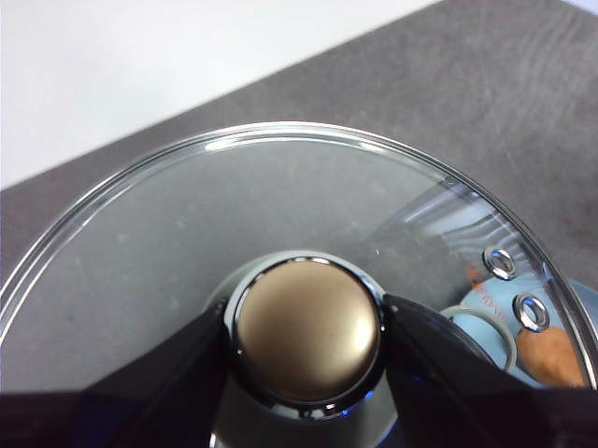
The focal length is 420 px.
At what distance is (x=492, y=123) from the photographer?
68.1 cm

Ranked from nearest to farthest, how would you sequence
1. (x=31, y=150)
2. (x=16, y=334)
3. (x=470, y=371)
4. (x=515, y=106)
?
(x=470, y=371), (x=16, y=334), (x=31, y=150), (x=515, y=106)

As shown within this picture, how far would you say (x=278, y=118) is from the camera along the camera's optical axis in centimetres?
73.4

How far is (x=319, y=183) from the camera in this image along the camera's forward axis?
0.54 metres

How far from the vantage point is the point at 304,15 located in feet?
2.44

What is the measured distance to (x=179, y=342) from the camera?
99mm

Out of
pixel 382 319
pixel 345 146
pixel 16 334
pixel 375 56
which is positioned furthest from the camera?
pixel 375 56

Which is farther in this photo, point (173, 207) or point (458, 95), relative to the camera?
point (458, 95)

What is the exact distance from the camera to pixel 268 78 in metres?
0.80

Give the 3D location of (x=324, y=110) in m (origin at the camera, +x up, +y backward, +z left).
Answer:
(0.198, -0.736, -0.033)

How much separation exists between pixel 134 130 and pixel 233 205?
29.4 cm

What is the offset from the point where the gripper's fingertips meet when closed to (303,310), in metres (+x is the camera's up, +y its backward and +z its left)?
(0.006, 0.027, 0.001)

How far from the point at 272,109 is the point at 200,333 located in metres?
0.69

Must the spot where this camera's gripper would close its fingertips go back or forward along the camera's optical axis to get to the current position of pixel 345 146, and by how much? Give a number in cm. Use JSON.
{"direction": "forward", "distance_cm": 6.9}

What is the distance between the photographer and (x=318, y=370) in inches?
3.92

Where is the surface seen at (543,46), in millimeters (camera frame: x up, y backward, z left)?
(333, -793, -442)

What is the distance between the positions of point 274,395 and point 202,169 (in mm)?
467

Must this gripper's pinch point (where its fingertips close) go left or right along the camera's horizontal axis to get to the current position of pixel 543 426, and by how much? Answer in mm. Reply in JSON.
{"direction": "right", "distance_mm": 30}

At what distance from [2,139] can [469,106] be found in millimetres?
718

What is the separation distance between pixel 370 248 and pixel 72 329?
0.37 meters

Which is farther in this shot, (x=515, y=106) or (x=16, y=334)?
(x=515, y=106)

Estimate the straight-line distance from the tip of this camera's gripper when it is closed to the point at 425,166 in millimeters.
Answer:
99

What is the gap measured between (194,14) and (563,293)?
64.2 cm

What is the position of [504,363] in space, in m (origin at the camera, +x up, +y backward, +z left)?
(-0.123, -0.376, -0.175)

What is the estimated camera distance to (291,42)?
0.77m

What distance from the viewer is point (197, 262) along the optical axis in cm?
54.0

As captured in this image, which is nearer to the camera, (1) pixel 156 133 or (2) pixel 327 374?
(2) pixel 327 374
